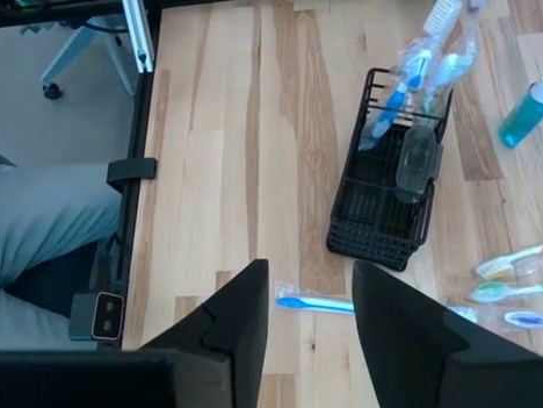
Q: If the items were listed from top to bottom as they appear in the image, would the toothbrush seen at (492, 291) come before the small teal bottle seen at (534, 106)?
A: no
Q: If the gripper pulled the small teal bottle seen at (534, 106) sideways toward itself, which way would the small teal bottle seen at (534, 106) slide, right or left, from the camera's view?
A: left
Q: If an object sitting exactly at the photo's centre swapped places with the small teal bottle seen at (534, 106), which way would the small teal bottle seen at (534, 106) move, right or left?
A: left
